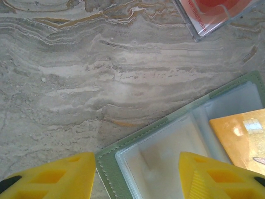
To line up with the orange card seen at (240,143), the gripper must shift right.
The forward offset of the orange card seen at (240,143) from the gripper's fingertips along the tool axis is 0.023 m.
